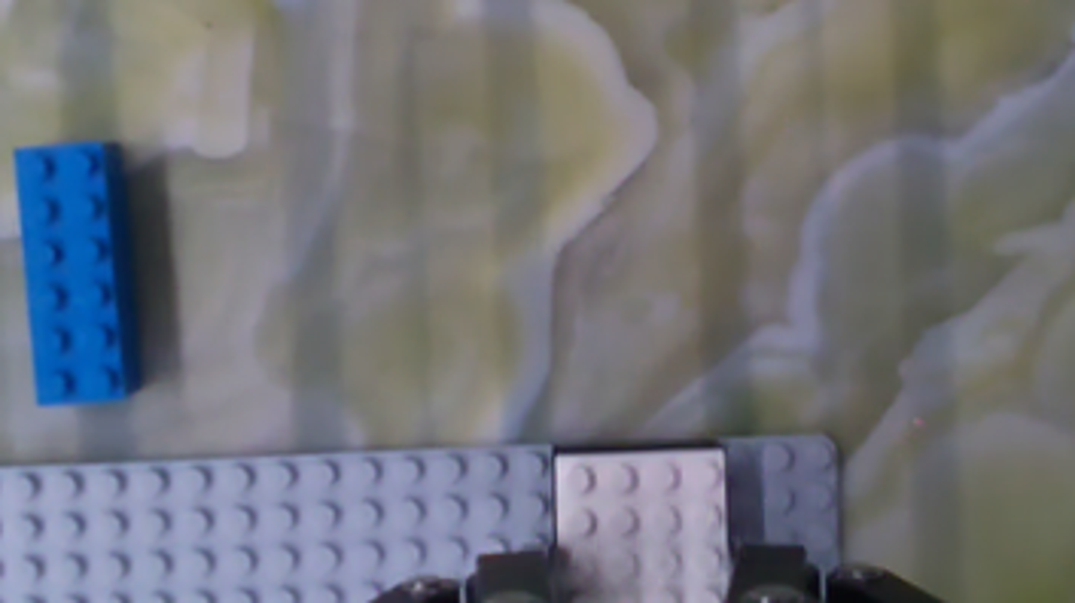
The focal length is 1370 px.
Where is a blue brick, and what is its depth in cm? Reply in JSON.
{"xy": [71, 196], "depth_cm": 25.2}
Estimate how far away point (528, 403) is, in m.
0.268
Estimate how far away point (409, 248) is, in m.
0.266
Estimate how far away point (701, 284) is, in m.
0.269
